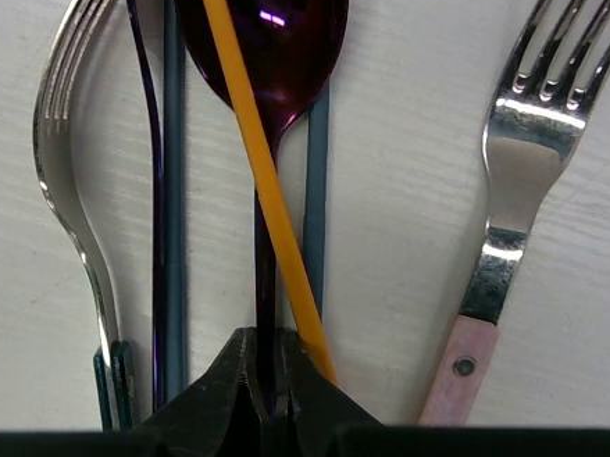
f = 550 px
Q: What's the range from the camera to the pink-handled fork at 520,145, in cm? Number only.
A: 14.0
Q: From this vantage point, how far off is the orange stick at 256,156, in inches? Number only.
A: 5.1
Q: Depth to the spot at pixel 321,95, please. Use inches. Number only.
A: 5.4
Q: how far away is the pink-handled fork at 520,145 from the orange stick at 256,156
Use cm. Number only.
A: 6.5
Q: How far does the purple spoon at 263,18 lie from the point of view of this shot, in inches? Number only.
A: 5.1
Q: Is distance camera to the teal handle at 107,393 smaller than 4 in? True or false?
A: False
